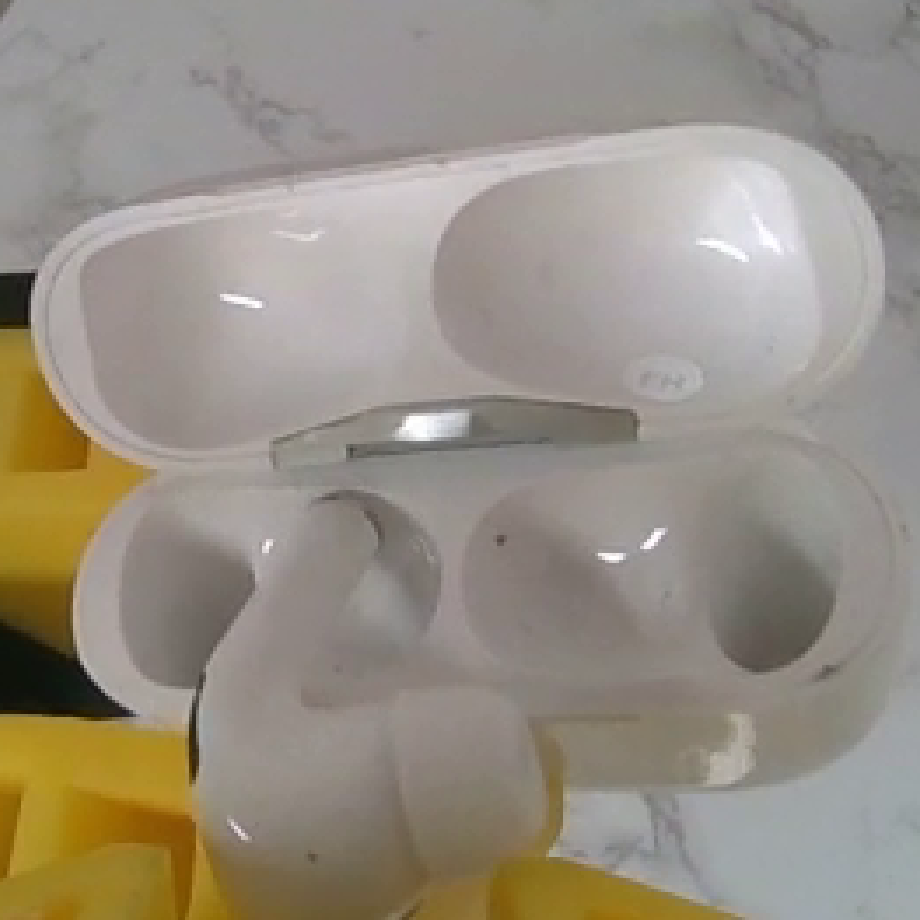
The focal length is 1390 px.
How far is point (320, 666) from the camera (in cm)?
9.3
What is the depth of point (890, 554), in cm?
8.9
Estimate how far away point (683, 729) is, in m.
0.093
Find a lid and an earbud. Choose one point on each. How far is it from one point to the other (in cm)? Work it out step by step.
Lid: pixel (680, 278), depth ≈ 9.2 cm
Earbud: pixel (337, 813), depth ≈ 8.3 cm
Difference in the image plane ≈ 4.0 cm
Depth difference = 9.2 - 8.3 = 0.9 cm
Total distance = √(difference in the image plane² + depth difference²) = √(4.0² + 0.9²) = 4.1 cm
